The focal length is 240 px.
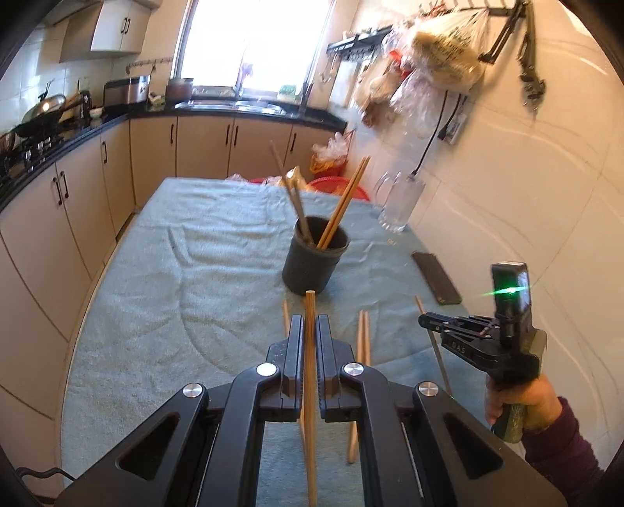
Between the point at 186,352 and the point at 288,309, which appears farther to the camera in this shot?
the point at 288,309

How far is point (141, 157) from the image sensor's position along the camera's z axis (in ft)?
3.946

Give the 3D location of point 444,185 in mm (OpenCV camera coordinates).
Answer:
(434, -242, 665)

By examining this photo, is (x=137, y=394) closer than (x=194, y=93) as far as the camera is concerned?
Yes

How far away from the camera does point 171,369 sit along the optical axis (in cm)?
22.6

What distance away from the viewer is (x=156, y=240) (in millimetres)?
370

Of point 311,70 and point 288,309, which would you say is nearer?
point 288,309

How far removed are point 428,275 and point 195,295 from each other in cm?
47.4

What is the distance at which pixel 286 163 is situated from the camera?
4.938 ft

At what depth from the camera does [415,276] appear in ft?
1.626

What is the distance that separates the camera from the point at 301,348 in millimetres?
95

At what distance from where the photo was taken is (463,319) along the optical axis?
26.7 cm

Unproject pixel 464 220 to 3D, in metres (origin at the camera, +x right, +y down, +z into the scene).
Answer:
(0.452, -0.116, 0.591)

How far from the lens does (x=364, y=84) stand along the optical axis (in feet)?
3.273

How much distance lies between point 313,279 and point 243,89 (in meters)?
1.951

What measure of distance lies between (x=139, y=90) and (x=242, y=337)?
1.660m

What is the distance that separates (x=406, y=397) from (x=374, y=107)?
48.29 inches

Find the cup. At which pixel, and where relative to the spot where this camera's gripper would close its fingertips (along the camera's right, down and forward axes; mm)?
[315,256], offset (7, -40, 188)
